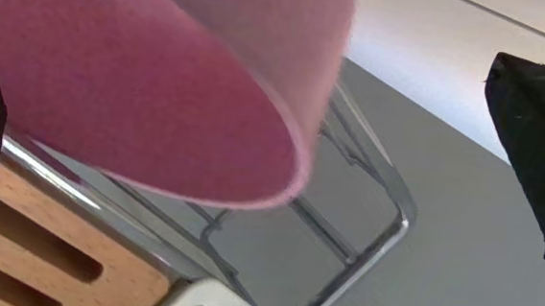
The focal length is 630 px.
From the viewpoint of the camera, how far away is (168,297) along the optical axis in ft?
0.693

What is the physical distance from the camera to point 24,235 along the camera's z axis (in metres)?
0.175

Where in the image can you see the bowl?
(84, 2)

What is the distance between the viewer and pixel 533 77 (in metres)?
0.120

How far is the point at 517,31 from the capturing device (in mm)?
344
